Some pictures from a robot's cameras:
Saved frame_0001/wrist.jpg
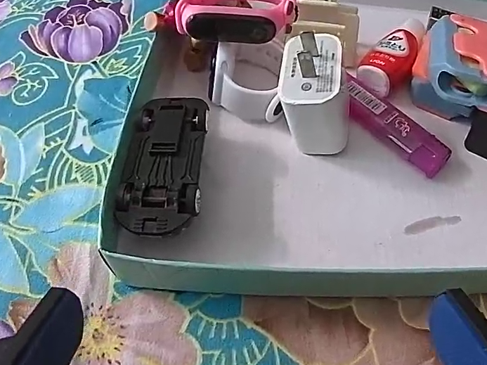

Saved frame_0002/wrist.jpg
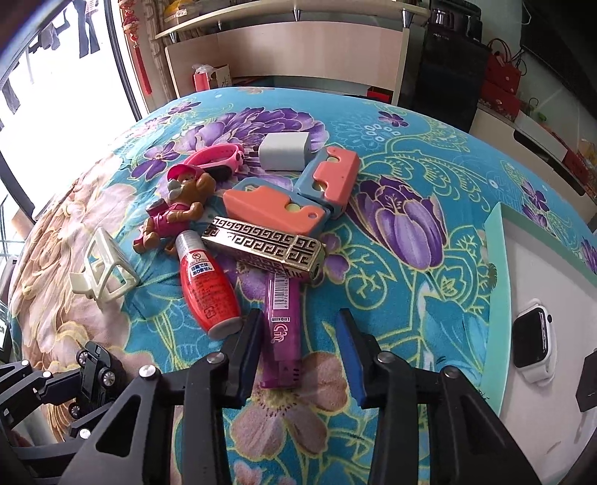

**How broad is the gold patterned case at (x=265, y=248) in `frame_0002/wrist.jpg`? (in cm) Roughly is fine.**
approx. 2 centimeters

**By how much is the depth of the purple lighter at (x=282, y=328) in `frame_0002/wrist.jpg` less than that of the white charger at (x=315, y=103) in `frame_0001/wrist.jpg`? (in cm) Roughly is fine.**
7 centimeters

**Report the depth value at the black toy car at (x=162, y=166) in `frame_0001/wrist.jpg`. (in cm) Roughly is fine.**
approx. 18 centimeters

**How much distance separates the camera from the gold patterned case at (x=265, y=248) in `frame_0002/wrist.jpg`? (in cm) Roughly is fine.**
approx. 12 centimeters

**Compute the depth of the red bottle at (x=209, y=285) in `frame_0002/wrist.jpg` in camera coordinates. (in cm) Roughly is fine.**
approx. 12 centimeters

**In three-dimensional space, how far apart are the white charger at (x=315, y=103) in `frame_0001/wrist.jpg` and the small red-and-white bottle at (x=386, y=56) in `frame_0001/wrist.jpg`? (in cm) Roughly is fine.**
approx. 8 centimeters

